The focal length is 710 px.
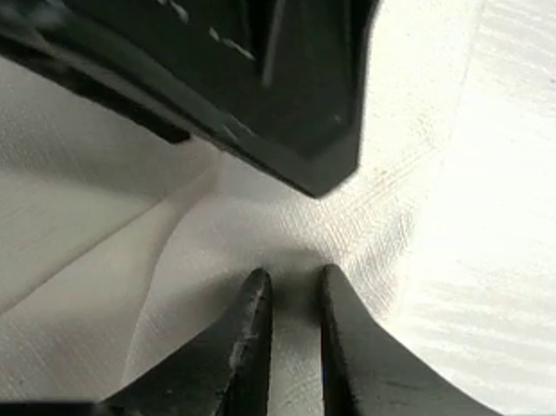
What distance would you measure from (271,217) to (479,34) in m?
0.071

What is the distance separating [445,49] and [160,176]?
7.3 centimetres

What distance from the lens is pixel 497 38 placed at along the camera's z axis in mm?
173

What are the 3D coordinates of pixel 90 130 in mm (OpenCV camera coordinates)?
(-41, -17, 153)

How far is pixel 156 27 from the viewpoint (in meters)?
0.074

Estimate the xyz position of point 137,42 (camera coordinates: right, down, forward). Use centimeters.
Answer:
(-1.4, -1.7, 7.1)

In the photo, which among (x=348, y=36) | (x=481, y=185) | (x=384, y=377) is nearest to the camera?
(x=384, y=377)

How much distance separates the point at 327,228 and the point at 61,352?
0.206 ft

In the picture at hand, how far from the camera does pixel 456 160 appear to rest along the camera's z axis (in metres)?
0.170

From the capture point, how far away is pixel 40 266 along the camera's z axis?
15.1cm

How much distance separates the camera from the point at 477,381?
17.1 centimetres

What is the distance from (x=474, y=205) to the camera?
171 millimetres

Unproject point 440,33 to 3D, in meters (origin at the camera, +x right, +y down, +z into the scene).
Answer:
(0.039, -0.042, 0.165)

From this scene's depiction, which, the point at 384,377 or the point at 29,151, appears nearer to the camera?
the point at 384,377

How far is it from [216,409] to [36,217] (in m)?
0.088

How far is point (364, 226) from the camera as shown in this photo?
0.515 ft

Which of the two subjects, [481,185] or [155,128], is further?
[481,185]

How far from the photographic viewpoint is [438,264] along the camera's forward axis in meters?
0.169

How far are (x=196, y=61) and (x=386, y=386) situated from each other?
4.5 centimetres

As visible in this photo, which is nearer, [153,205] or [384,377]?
[384,377]

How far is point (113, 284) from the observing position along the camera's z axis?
0.154 meters

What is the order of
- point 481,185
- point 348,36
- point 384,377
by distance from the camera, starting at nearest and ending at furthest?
point 384,377 → point 348,36 → point 481,185

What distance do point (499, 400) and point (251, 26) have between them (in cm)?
12.3
